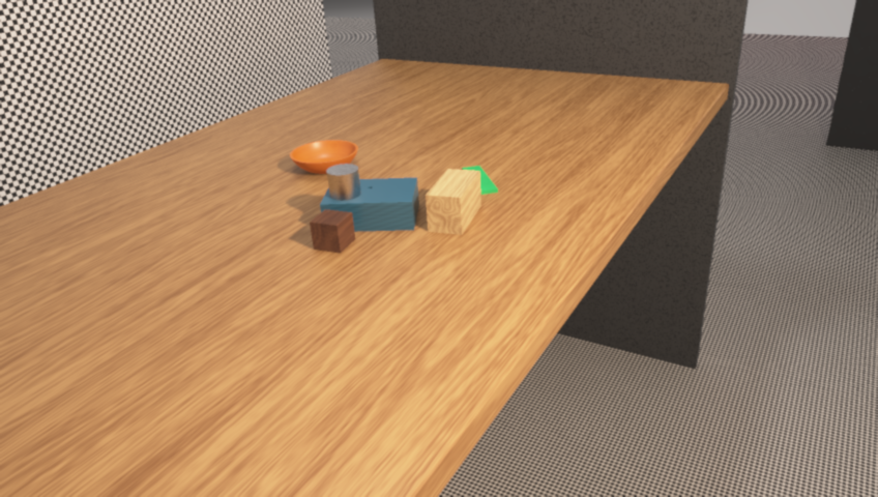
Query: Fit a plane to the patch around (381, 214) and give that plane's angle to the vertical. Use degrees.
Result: 0
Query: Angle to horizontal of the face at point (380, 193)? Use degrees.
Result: 0
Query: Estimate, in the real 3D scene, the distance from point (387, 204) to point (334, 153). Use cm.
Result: 27.0
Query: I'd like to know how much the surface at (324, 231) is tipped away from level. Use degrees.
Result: 90
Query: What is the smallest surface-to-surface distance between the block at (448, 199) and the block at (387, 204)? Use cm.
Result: 1.7
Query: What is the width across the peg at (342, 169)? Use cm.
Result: 3.7
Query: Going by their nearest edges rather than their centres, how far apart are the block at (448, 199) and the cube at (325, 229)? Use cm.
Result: 8.3
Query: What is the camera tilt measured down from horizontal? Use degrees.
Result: 27
